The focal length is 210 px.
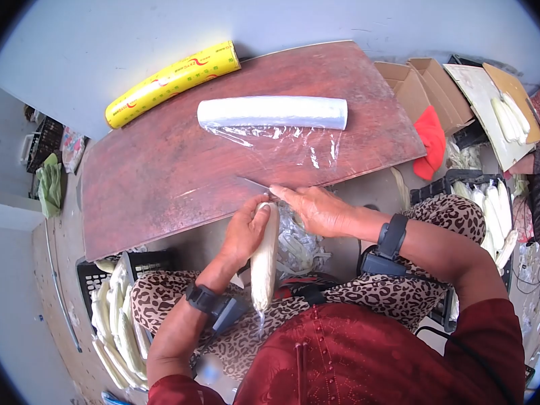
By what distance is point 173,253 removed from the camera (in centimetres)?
72.0

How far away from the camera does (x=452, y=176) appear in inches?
15.12

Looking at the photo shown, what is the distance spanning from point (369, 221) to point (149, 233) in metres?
0.446

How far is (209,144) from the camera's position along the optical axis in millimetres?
434

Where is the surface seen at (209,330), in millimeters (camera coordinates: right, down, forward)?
(-110, 225, 305)

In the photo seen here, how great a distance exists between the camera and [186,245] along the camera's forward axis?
0.732m

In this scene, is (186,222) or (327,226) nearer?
(327,226)

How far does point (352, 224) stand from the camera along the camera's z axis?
27.7 cm

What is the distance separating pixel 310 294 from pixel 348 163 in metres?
0.268

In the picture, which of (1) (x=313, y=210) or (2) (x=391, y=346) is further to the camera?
(1) (x=313, y=210)

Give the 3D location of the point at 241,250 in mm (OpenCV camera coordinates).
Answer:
(-42, 68, 292)

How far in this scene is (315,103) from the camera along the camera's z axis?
352mm

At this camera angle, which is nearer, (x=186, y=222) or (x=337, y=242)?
(x=186, y=222)

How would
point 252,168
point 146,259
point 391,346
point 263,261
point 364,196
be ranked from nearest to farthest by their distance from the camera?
point 391,346, point 263,261, point 252,168, point 146,259, point 364,196

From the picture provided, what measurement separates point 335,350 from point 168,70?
25.32 inches

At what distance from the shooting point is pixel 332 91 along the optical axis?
40.9 centimetres

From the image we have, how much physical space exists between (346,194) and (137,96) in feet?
2.267

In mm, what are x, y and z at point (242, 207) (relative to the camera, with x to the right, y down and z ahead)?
(-45, 9, 341)

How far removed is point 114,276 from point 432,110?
110.0 cm

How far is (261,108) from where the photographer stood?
37.2 cm

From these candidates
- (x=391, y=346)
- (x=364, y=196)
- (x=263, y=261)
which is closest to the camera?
(x=391, y=346)

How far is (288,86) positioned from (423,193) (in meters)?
0.516

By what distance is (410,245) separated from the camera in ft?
0.746
